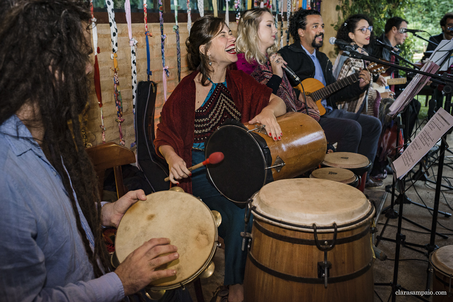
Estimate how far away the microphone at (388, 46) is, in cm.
295.5
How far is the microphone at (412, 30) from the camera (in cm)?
296.3
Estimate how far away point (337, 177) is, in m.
2.45
